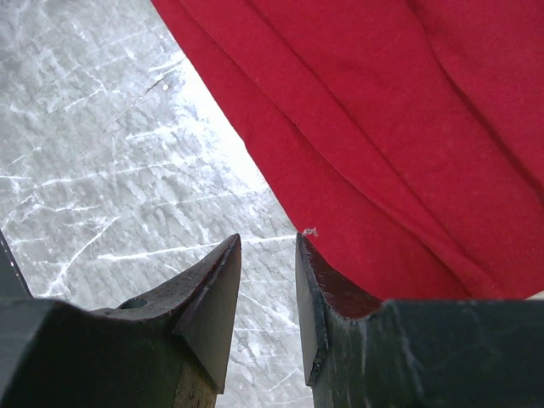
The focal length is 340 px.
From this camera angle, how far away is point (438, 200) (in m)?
0.226

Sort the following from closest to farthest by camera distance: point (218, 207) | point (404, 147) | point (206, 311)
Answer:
1. point (206, 311)
2. point (404, 147)
3. point (218, 207)

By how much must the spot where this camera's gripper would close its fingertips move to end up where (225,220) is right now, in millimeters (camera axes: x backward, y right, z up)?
(-128, -39, 3)

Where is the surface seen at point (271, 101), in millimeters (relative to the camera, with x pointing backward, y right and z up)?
(-255, -5, 77)

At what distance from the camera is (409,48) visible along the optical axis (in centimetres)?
22.4

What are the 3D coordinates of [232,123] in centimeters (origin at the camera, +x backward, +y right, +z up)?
(-26.6, -3.7, 6.3)

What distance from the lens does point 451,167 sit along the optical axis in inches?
8.73

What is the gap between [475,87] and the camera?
8.13 inches

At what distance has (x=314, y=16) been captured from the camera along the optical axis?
0.240 metres

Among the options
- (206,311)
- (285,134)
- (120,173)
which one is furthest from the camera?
(120,173)

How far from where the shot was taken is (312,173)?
249 mm

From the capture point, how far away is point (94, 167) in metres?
0.315

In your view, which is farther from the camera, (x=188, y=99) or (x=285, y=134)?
(x=188, y=99)

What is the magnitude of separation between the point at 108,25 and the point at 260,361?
0.325m

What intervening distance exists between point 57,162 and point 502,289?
39.6cm

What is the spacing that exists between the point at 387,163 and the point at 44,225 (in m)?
0.338

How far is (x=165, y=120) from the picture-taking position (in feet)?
0.945

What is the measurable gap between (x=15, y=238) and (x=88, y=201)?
0.112m

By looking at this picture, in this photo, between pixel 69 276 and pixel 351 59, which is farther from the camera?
pixel 69 276

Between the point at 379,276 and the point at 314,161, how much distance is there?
9.6 cm

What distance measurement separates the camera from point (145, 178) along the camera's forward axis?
11.76 inches

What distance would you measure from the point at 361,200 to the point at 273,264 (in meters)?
0.087

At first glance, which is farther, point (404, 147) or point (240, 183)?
point (240, 183)

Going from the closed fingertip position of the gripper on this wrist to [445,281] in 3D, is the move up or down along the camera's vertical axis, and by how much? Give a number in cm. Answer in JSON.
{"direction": "down", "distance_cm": 3.6}

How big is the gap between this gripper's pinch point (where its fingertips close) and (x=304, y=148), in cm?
11.8

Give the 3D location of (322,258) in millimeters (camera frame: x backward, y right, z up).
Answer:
(-115, 15, -19)

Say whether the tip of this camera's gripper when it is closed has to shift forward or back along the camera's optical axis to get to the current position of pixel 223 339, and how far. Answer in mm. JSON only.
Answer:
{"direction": "back", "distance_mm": 38}
